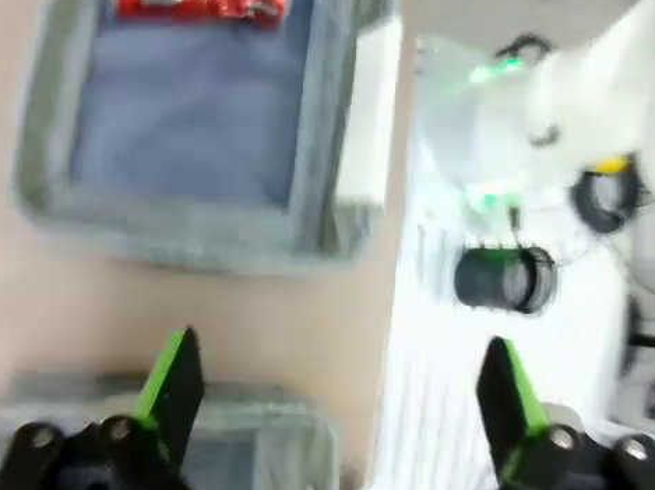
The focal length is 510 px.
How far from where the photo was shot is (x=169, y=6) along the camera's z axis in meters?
0.32

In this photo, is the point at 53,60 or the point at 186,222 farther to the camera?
the point at 186,222

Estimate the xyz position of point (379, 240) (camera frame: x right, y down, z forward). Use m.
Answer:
(0.042, -0.003, 0.408)

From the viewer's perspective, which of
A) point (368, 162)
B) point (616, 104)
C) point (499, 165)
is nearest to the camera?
point (368, 162)

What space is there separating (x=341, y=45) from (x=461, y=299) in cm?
35.5

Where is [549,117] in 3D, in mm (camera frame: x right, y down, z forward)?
(206, -115, 428)

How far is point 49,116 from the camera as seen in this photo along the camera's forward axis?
0.28 meters

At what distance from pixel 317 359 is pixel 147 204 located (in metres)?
0.18

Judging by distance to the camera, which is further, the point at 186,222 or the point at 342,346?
the point at 342,346

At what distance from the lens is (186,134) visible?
353mm

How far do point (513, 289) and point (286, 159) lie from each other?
31.5 cm

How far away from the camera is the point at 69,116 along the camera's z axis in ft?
1.02

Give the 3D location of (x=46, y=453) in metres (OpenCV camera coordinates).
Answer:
(-0.055, 0.042, 0.084)

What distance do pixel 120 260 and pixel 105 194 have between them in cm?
4.9

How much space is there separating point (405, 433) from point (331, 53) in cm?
44.2

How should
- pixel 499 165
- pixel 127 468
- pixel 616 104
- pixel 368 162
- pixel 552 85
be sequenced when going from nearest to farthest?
pixel 127 468 → pixel 368 162 → pixel 616 104 → pixel 552 85 → pixel 499 165

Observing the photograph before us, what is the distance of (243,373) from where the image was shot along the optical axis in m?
0.37

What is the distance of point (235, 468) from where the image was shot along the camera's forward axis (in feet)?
1.20

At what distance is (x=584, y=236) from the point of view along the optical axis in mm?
695

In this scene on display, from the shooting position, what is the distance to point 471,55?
604 mm

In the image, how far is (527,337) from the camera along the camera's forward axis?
656 millimetres

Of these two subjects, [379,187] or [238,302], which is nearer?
[379,187]

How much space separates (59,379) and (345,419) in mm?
227
